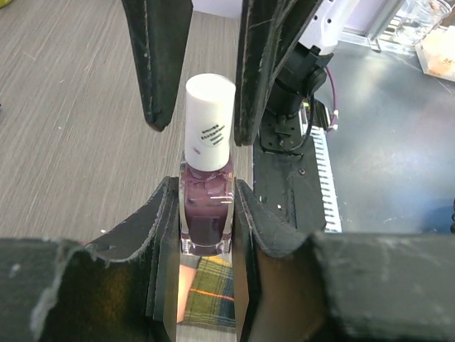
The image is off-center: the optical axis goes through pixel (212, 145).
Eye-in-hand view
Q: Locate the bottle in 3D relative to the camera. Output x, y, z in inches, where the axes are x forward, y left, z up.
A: (4.5, 0.1, -0.4)
